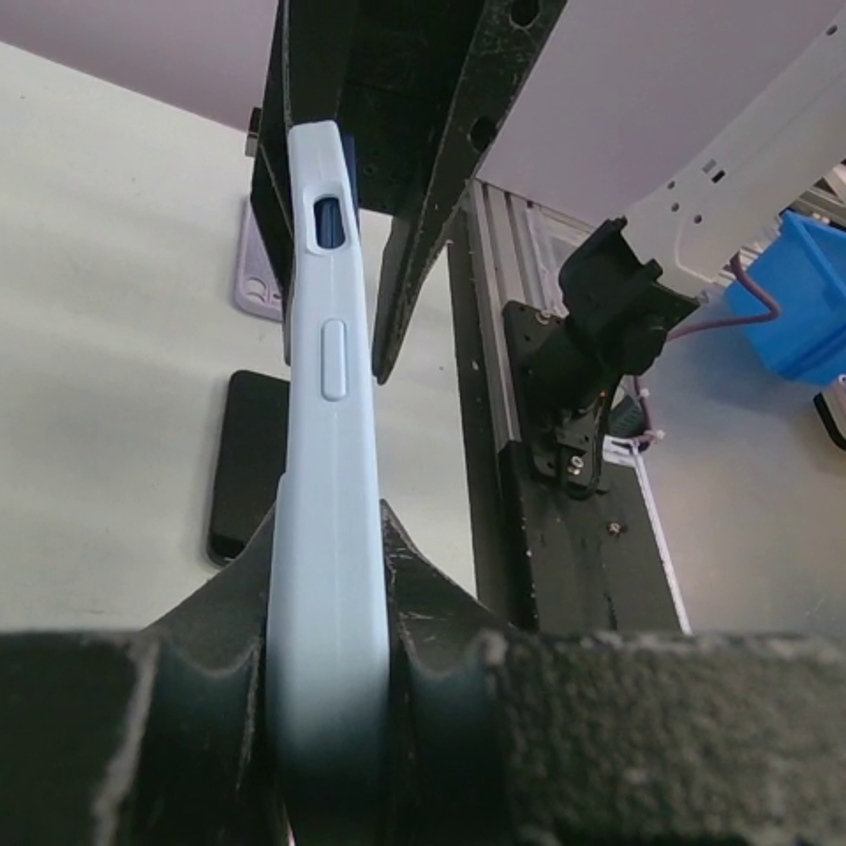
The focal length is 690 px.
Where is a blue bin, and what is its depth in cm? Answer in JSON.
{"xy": [834, 281], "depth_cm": 67.6}
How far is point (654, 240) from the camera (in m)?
0.452
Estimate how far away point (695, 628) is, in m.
0.482
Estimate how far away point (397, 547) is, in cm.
12.3
